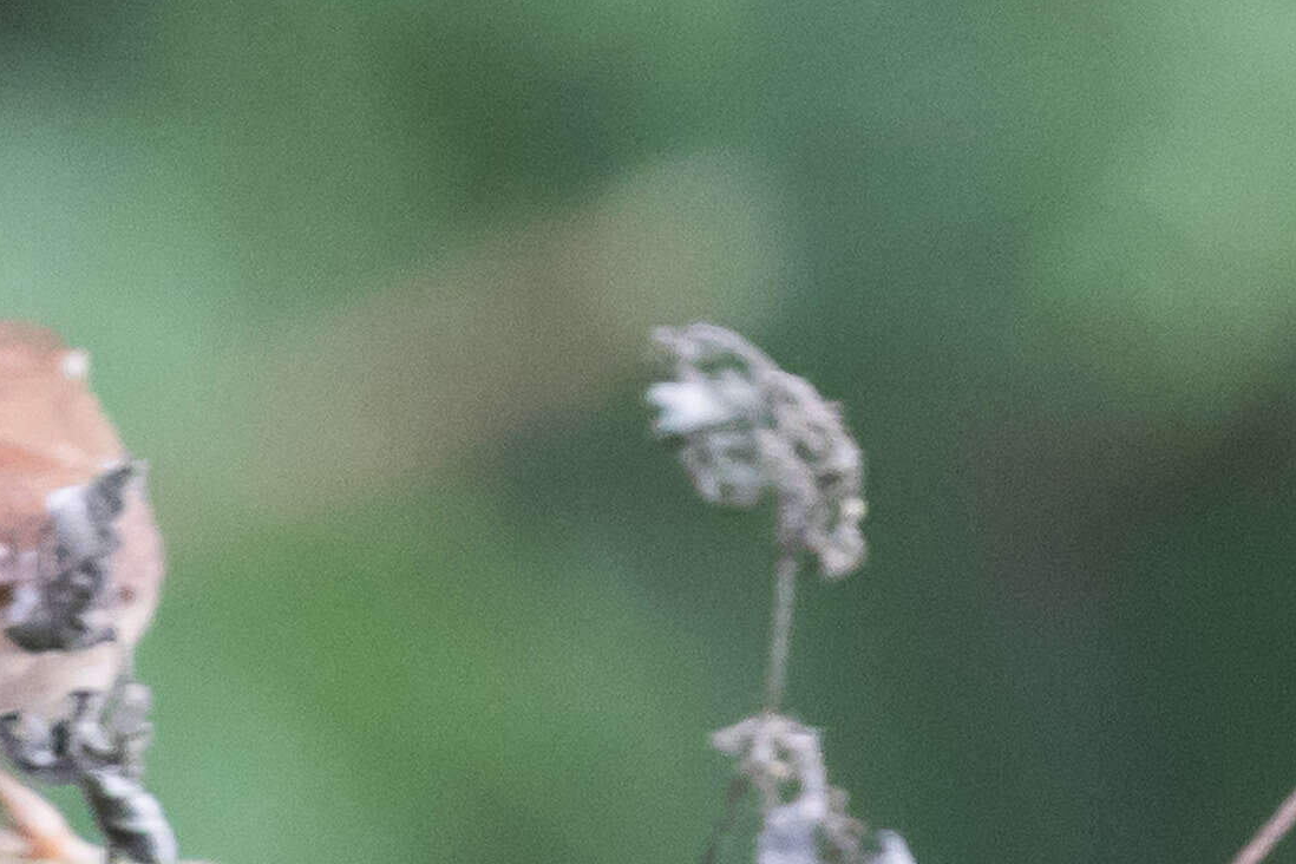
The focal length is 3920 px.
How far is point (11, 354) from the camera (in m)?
0.465
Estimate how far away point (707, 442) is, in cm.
35.7
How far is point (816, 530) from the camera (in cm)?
35.6
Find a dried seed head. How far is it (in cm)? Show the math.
Location: (763, 442)
Edge pixels: (656, 329), (864, 557)
Apparent span = sqrt((864 - 656)**2 + (557 - 329)**2) = 309 px
Actual span ~ 2.8 cm
Distance from the camera = focal length * actual span / apparent span = 3920 * 2.8 / 309 = 35.5 cm
